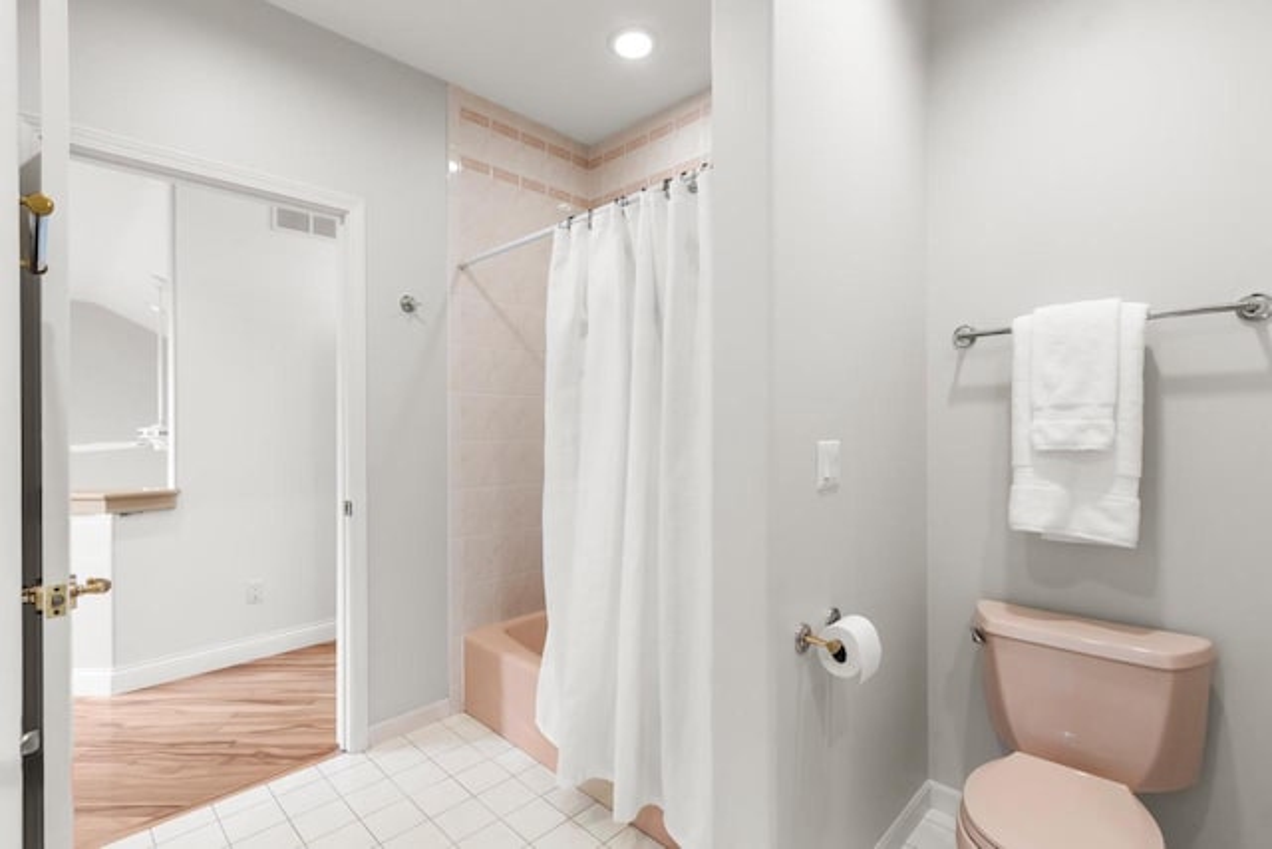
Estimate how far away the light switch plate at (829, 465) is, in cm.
130.8
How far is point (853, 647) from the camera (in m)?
1.208
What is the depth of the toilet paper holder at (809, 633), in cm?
123.7
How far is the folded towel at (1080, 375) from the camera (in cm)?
140.0
